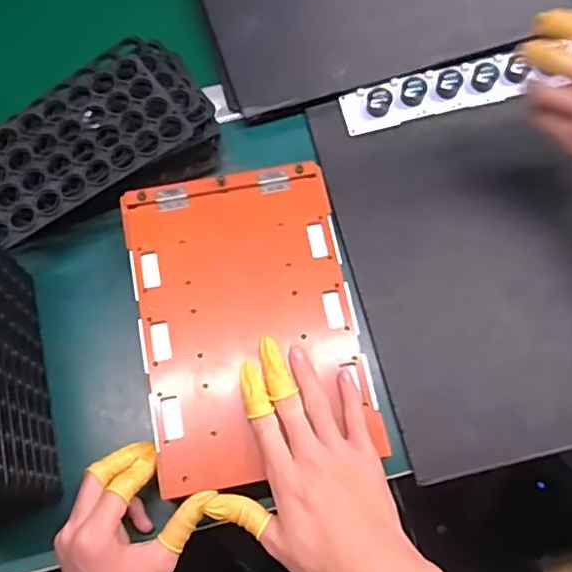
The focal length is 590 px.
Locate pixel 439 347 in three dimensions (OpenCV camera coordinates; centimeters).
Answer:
(12.7, 5.2, 49.0)

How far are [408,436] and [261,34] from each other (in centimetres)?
40.0

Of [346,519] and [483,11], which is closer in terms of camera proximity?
[346,519]

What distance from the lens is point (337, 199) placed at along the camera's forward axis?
54.3cm

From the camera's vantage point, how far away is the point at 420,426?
1.508 ft

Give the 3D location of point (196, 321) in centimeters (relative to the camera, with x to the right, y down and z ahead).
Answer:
(-6.9, 2.8, 44.8)

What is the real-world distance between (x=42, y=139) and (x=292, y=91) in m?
0.228

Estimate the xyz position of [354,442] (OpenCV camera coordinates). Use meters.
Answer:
(0.048, 0.110, 0.403)

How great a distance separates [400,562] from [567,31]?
393 mm

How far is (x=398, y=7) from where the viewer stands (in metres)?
0.597

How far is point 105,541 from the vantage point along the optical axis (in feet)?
1.223

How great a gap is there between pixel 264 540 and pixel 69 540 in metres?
0.131

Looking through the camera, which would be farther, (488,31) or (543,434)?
(488,31)

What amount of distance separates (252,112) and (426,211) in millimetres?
181

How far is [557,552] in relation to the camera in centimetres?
91.9

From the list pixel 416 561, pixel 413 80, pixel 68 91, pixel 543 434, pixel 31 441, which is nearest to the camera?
pixel 416 561

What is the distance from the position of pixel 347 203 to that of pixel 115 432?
0.932 feet

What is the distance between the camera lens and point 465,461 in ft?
1.464

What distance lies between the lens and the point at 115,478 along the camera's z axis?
1.325 feet

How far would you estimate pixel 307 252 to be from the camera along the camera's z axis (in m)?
0.470

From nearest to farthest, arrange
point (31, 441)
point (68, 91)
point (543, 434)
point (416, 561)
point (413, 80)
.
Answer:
point (416, 561) < point (31, 441) < point (543, 434) < point (68, 91) < point (413, 80)

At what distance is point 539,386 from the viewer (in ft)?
1.558

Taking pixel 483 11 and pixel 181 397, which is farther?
pixel 483 11
